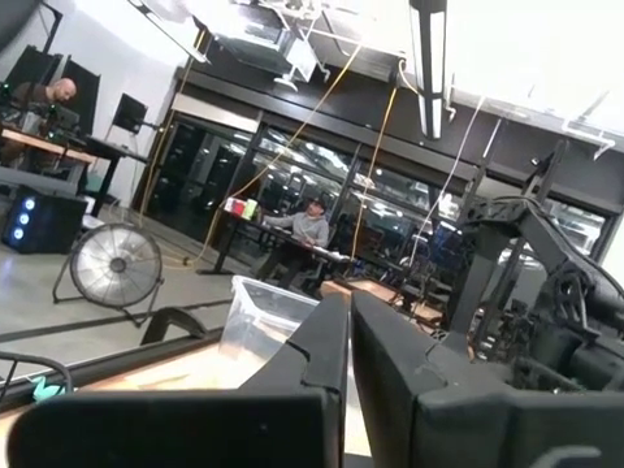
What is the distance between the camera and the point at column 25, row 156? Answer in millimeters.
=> It's roughly 3255 millimeters from the lens.
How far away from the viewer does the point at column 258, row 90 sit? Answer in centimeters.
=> That's 513.2 centimeters.
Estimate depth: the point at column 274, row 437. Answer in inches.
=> Roughly 1.4 inches from the viewpoint.
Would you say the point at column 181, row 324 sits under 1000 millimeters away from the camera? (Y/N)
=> Y.
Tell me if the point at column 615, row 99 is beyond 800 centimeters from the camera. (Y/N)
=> N.
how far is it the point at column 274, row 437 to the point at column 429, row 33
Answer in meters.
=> 2.890 meters or so.
